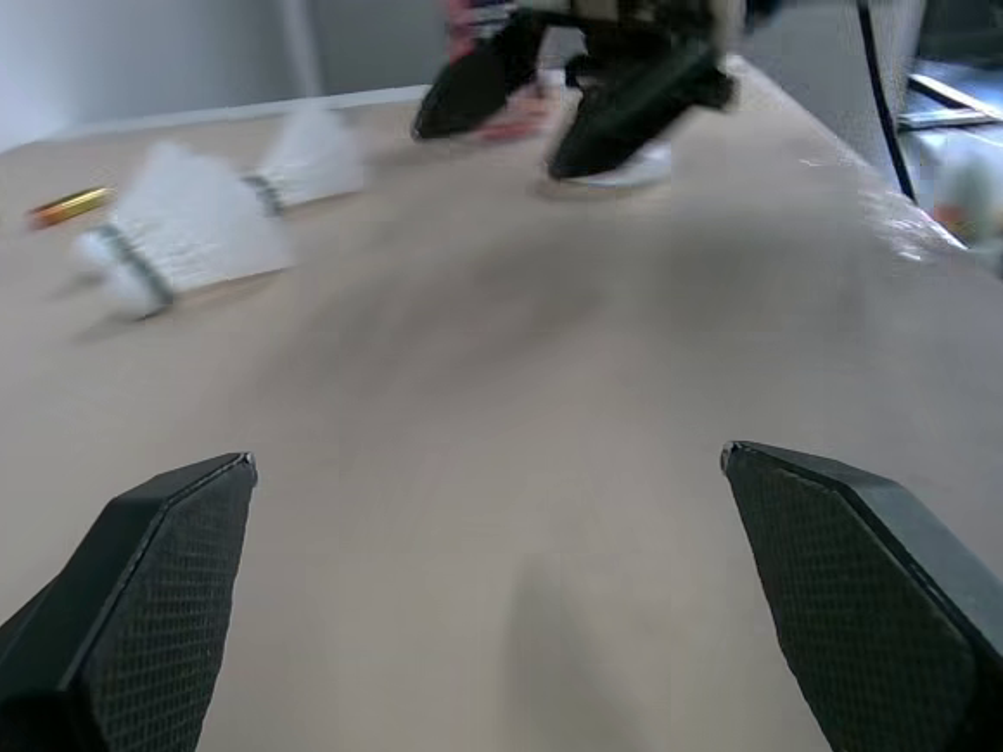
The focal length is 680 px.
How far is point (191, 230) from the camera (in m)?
0.309
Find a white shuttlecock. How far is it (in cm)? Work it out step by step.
Pixel: (191, 229)
Edges: (106, 288), (248, 187)
Size in the image = √((248 − 106)² + (288 − 187)²) = 174 px
Physical size ≈ 8.3 cm
Depth = focal length × physical size ÷ size in the image = 680 × 8.3 ÷ 174 = 32.4 cm
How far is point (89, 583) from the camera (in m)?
0.064
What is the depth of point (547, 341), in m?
0.236
